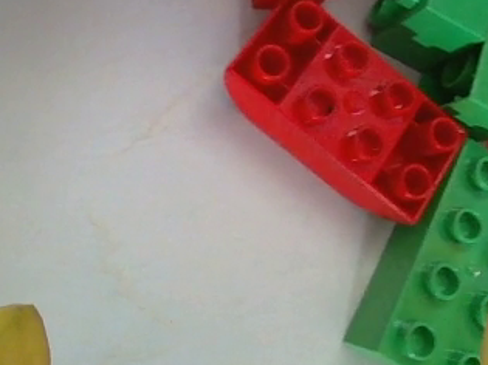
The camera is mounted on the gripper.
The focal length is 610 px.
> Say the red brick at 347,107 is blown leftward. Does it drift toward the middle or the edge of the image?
The middle.
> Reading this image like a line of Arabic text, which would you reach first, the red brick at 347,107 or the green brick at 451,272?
The green brick.
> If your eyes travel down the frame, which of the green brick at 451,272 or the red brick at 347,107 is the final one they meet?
The green brick.
